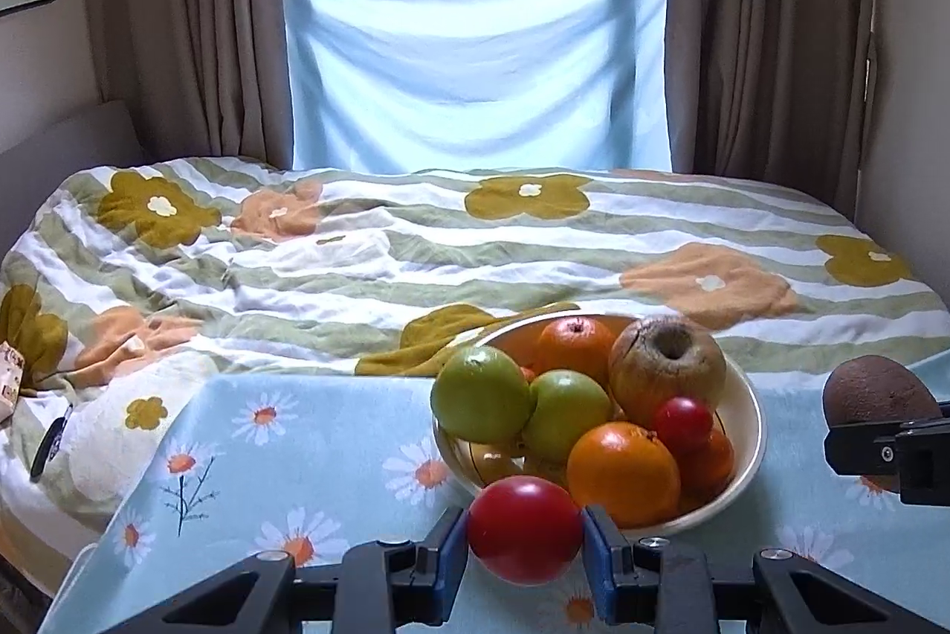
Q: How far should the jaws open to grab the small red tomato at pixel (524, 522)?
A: ~30 millimetres
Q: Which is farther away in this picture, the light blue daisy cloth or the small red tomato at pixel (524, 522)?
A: the light blue daisy cloth
